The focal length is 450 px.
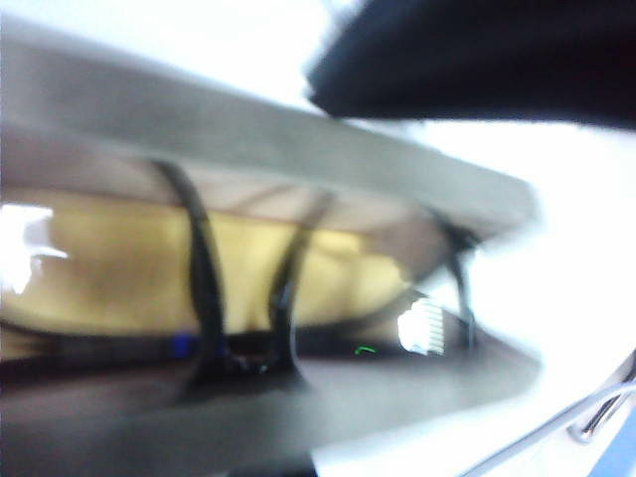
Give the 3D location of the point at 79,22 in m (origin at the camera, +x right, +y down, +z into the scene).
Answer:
(-0.066, -0.058, 0.120)

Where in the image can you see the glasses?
[205,278]

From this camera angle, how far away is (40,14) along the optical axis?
115 millimetres

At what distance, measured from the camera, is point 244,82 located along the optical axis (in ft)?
0.476

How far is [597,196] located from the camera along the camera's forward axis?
265 millimetres

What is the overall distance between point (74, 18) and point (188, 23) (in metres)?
0.031

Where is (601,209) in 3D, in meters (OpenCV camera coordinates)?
(0.161, -0.018, 0.266)

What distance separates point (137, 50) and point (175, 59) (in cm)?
1.0

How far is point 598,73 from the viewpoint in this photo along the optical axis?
0.039 metres

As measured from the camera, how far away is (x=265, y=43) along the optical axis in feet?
0.491

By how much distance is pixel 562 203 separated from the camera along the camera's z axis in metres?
0.244

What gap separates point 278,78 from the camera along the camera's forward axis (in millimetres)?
152

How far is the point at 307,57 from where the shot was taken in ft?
0.518
